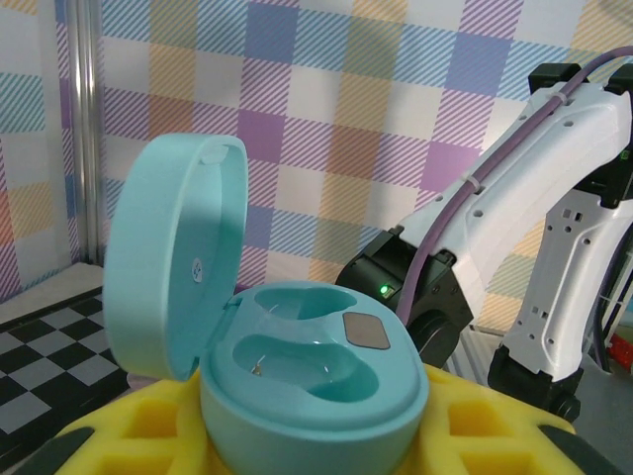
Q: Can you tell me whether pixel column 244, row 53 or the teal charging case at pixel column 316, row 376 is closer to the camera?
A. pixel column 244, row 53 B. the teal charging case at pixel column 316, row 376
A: B. the teal charging case at pixel column 316, row 376
